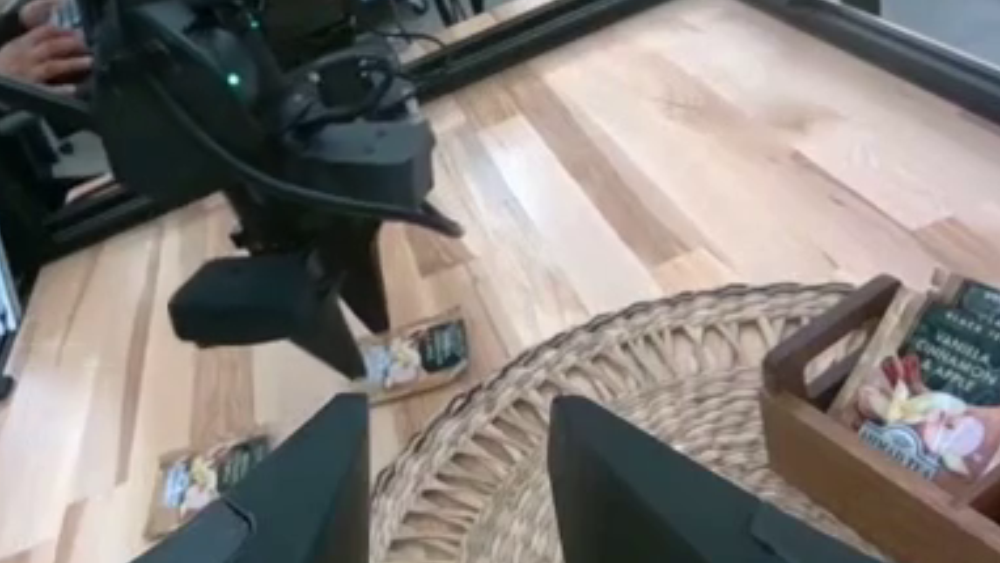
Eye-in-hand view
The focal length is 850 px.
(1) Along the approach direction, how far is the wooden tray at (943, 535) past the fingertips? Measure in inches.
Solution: 5.5 inches
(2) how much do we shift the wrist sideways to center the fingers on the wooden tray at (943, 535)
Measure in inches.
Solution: 7.1 inches right
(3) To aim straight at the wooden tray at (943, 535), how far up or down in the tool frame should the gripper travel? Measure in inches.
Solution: 4.9 inches down
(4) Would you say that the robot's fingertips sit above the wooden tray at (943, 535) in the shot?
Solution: yes
